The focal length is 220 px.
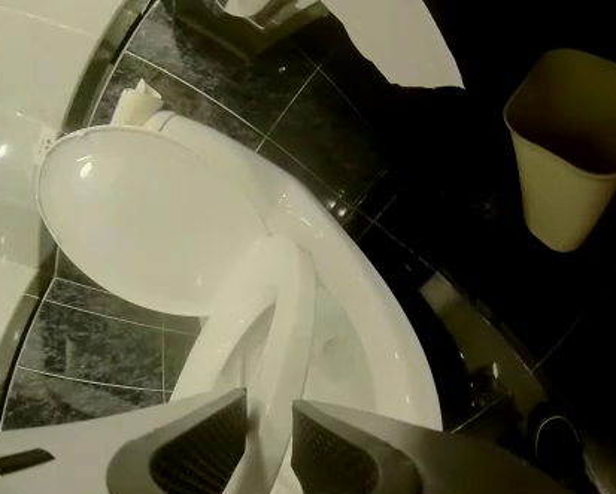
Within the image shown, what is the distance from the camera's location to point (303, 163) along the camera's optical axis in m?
0.671

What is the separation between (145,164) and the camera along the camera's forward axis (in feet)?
1.006

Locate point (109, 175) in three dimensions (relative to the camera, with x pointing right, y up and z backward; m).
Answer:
(-0.329, 0.137, -0.293)

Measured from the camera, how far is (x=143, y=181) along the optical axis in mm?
318

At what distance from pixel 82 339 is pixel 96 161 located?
50.2 cm

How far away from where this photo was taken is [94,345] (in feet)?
1.369

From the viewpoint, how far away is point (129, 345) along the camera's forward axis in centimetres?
50.3

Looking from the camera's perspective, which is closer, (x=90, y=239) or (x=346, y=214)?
(x=90, y=239)

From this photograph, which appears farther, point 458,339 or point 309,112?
point 309,112

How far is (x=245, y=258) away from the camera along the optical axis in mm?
416

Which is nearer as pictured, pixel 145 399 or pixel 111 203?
pixel 111 203

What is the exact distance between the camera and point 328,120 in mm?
630

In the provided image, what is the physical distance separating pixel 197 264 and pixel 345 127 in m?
0.576

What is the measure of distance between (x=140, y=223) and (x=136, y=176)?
0.283 ft

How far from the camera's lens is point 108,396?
348mm

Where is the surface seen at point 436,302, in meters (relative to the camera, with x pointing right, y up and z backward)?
(0.344, -0.136, -0.562)

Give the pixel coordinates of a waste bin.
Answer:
[574,139]

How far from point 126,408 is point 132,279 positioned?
352 mm
